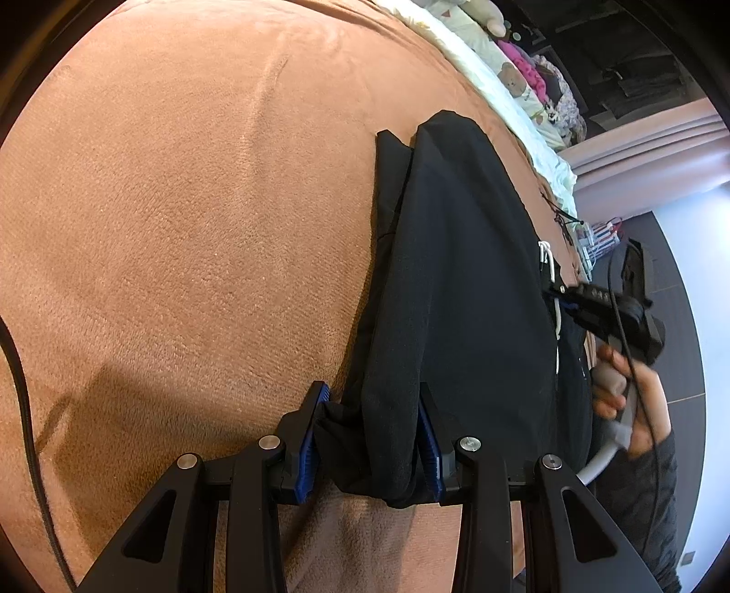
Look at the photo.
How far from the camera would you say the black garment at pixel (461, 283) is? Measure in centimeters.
16.8 centimeters or so.
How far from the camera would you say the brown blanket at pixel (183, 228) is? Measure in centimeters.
8.6 centimeters or so.
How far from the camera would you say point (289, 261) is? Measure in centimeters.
11.4 centimeters or so.
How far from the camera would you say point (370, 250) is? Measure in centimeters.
14.7 centimeters or so.
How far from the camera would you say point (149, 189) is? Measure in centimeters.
7.7 centimeters or so.
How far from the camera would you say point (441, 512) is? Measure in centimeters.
13.8 centimeters or so.
